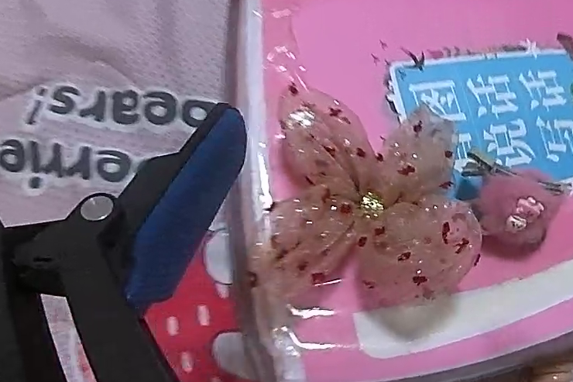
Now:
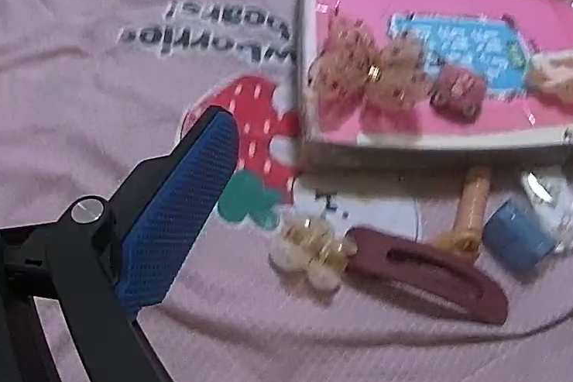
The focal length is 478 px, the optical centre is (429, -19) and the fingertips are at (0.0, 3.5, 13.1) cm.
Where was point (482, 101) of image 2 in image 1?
[549, 215]
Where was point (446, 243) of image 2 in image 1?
out of view
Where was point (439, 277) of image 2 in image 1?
out of view
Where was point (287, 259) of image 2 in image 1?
out of view
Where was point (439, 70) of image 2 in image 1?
[481, 183]
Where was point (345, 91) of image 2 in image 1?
[322, 269]
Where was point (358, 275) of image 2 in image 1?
out of view
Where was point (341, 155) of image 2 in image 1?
out of view
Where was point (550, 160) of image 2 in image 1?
out of view
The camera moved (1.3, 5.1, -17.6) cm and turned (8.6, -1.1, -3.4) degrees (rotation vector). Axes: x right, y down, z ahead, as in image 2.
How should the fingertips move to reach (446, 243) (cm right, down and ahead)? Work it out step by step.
In image 1: out of view, so can't triangulate
Depth by eye: about 25.4 cm
Right of the camera: about 1.0 cm
Down from the camera: about 15.6 cm
Offset = (right, down, depth) - fingertips = (1.0, 15.6, 25.4) - (0.0, 3.5, 13.1) = (1.0, 12.1, 12.3) cm
Between the fingers? no
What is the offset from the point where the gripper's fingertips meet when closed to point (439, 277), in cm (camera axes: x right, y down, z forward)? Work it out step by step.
In image 1: out of view, so can't triangulate
Depth by eye: about 23.0 cm
Right of the camera: about 0.6 cm
Down from the camera: about 16.6 cm
Offset = (right, down, depth) - fingertips = (0.6, 16.6, 23.0) - (0.0, 3.5, 13.1) = (0.6, 13.1, 9.9) cm
Between the fingers? no
